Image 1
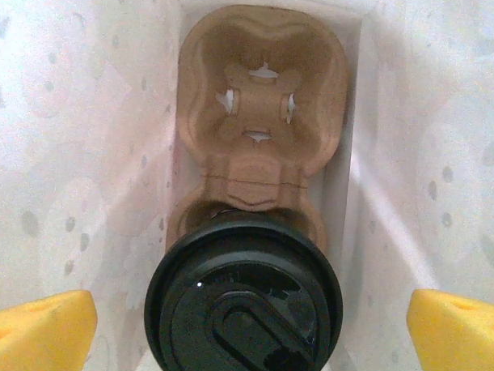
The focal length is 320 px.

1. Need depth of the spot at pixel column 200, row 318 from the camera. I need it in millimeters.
about 131 millimetres
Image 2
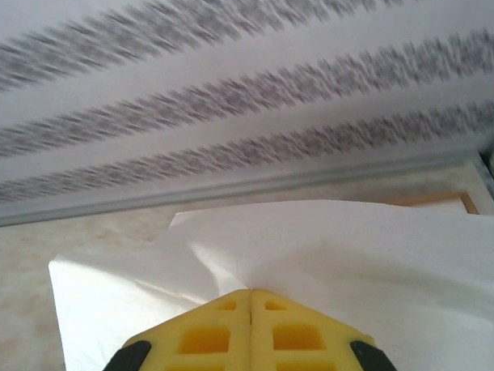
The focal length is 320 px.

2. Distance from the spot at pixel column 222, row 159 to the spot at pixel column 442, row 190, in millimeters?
about 414 millimetres
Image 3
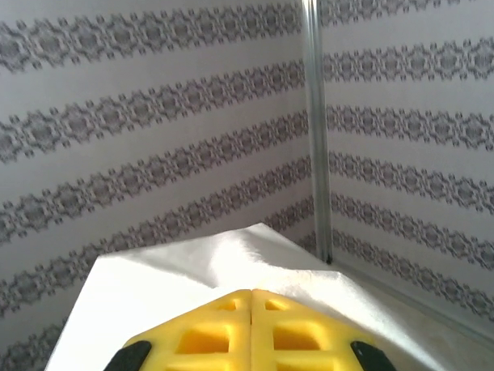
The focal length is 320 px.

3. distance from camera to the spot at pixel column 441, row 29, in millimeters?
about 606 millimetres
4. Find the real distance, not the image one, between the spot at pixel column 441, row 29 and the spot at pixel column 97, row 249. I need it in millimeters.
about 805 millimetres
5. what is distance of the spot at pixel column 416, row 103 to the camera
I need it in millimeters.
about 690 millimetres
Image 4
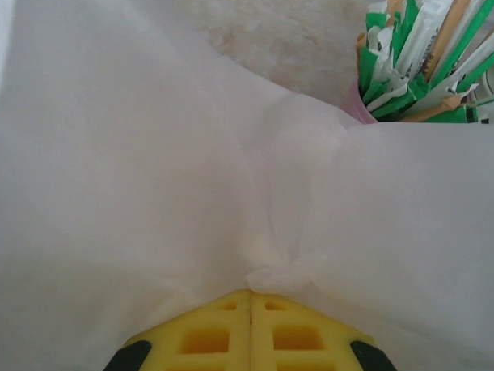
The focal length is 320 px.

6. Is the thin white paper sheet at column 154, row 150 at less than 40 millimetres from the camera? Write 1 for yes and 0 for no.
0
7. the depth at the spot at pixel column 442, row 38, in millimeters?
about 259 millimetres
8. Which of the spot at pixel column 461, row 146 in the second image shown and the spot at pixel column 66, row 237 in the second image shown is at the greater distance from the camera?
the spot at pixel column 66, row 237 in the second image shown
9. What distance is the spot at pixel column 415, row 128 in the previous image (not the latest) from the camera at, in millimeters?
about 710 millimetres
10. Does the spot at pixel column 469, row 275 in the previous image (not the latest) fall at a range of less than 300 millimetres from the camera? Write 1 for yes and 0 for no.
0
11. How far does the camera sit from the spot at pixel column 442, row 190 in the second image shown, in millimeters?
about 570 millimetres
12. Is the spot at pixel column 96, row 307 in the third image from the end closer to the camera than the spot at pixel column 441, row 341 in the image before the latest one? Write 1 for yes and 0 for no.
1
